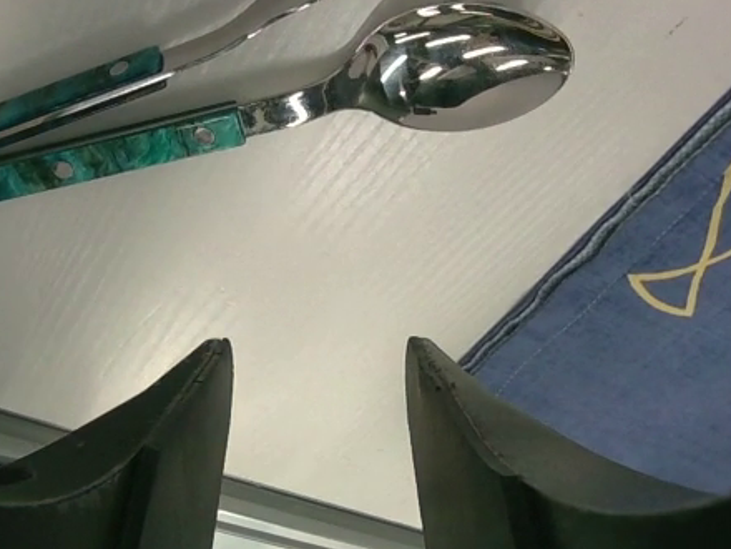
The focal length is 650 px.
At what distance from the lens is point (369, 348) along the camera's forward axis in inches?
11.20

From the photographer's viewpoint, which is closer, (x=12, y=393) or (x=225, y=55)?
(x=225, y=55)

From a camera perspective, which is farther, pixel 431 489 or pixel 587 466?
pixel 431 489

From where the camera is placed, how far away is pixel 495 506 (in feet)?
0.25

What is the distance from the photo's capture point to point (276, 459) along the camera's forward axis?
1.081 feet

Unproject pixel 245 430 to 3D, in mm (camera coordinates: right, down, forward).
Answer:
(-58, 75, 309)

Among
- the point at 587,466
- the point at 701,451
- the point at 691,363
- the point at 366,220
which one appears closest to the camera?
the point at 587,466

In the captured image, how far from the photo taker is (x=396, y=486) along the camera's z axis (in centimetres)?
36.1

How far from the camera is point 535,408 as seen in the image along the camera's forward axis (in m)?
0.32

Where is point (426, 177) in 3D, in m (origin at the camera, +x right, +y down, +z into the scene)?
(0.021, -0.034, 0.232)

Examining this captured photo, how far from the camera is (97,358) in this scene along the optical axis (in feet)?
0.86

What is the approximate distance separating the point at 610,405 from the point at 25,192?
11.15 inches

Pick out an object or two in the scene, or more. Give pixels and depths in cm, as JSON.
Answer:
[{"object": "matching steel spoon", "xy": [472, 67], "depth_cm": 18.7}, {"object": "steel fork", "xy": [22, 112], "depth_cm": 17.9}]

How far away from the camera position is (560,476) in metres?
0.07

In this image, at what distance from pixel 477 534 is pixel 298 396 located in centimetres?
22.1

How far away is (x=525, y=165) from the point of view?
237mm

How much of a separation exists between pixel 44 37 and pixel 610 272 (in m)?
0.22

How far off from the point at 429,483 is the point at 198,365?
48 millimetres
